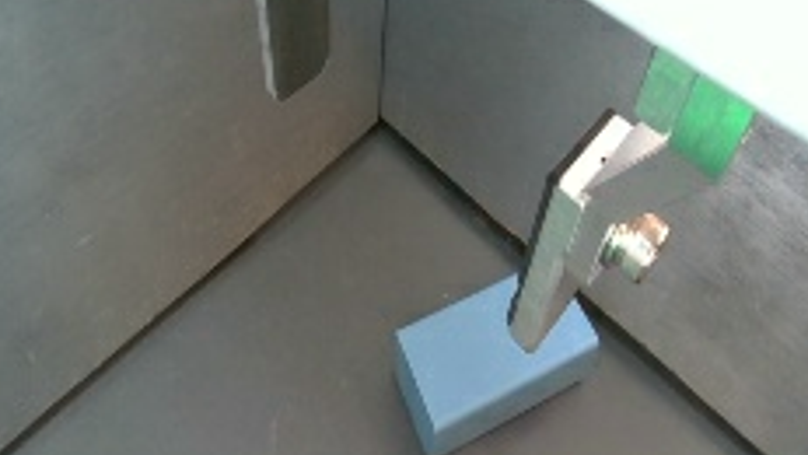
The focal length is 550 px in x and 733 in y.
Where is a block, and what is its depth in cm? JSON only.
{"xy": [463, 376], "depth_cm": 28.5}
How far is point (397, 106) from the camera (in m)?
0.400
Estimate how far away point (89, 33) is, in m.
0.304
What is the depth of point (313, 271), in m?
0.355
